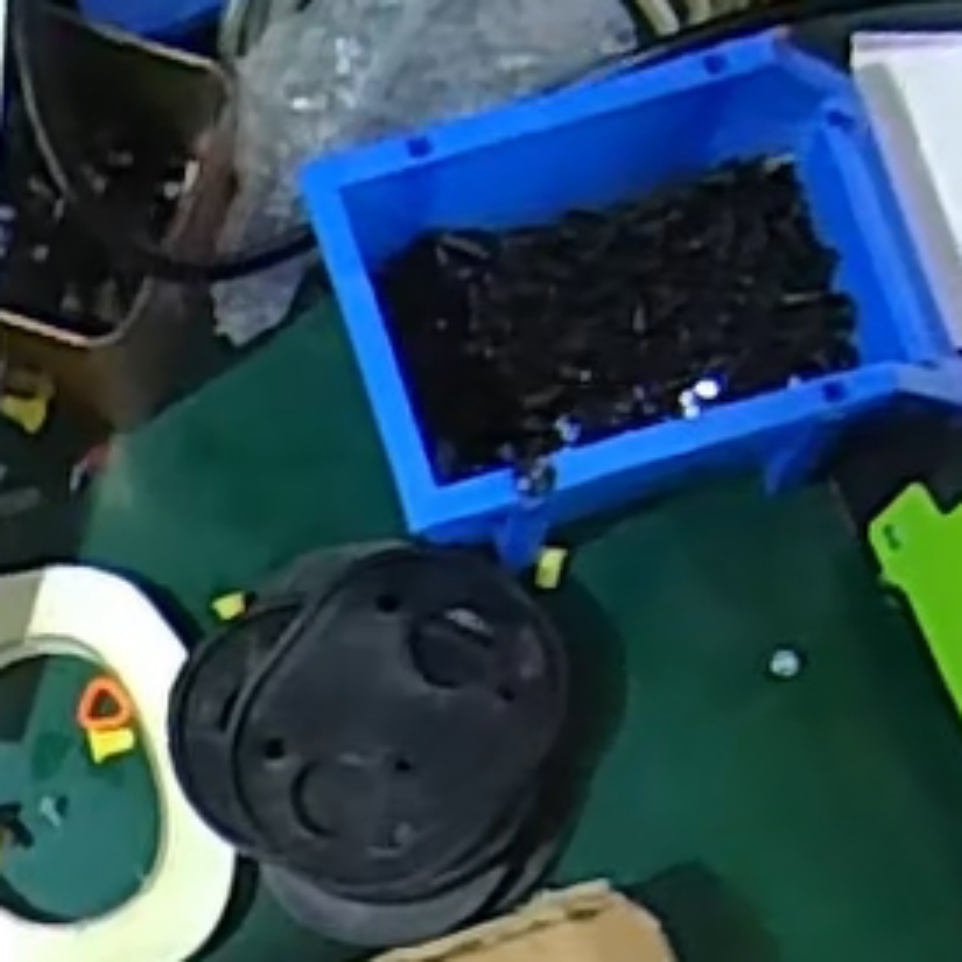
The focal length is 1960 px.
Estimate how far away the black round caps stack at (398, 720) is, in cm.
57.9
